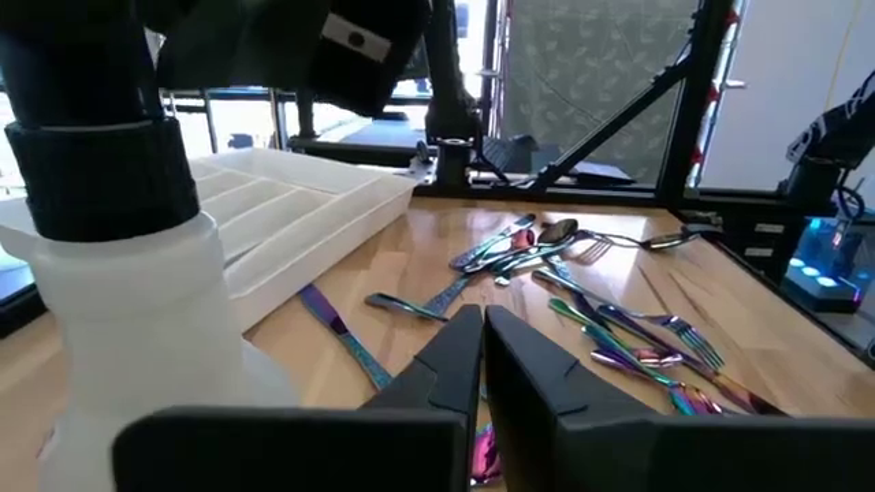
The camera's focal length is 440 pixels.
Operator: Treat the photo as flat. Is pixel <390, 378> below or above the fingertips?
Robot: Below
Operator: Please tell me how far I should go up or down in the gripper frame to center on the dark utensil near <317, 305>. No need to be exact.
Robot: 6 inches down
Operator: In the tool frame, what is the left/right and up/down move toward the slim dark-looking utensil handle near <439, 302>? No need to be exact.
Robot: 1 inch to the left; 6 inches down
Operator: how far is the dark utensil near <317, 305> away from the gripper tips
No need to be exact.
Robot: 14 inches
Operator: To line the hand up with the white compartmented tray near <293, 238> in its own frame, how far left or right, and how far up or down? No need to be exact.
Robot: 6 inches to the left; 3 inches down
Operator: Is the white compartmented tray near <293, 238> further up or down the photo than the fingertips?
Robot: Up
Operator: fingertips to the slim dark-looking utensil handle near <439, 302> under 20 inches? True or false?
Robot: True
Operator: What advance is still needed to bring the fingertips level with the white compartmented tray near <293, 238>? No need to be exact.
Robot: 13 inches
